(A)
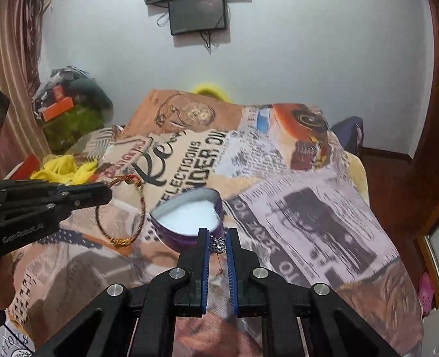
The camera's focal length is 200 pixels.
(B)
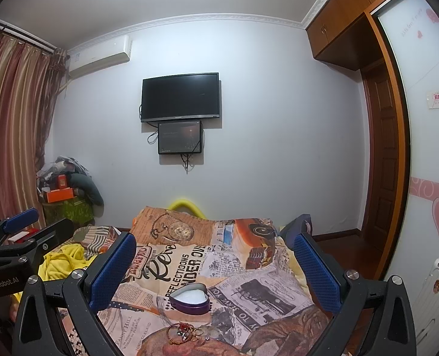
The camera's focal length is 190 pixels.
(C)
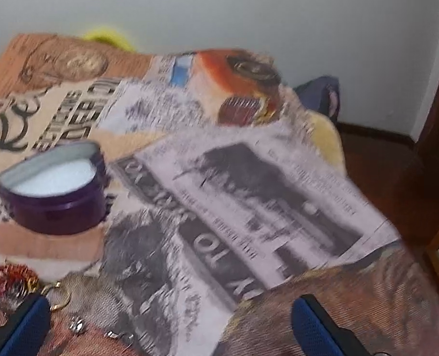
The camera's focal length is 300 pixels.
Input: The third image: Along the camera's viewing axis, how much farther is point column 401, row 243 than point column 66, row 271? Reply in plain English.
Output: The depth of point column 401, row 243 exceeds that of point column 66, row 271 by 0.06 metres.
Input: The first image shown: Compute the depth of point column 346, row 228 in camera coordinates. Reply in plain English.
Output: Point column 346, row 228 appears at a camera distance of 0.23 metres.
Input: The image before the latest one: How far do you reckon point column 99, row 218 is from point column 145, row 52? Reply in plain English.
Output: The Euclidean distance from point column 99, row 218 to point column 145, row 52 measures 1.88 metres.
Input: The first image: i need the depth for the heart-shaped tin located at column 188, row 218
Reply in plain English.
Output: The z-distance from the camera to the heart-shaped tin located at column 188, row 218 is 0.26 metres.
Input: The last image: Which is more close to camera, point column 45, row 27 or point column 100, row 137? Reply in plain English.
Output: From the camera's viewpoint, the closer of point column 45, row 27 and point column 100, row 137 is point column 100, row 137.
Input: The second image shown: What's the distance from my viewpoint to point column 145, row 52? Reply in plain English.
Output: The camera sees point column 145, row 52 at a depth of 1.53 metres.
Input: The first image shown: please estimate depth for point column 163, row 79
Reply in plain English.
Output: The image puts point column 163, row 79 at a depth of 1.38 metres.
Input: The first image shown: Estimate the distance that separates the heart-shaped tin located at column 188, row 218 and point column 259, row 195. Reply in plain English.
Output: Point column 259, row 195 lies at a distance from the heart-shaped tin located at column 188, row 218 of about 0.12 metres.
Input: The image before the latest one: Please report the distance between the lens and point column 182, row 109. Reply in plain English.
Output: From where the picture was taken, point column 182, row 109 is about 1.55 metres away.
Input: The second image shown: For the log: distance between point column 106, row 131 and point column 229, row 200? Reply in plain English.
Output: Straight-line distance, point column 106, row 131 to point column 229, row 200: 1.44 metres.
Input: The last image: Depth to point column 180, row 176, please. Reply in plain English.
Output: Measured from the camera, point column 180, row 176 is 0.27 metres away.
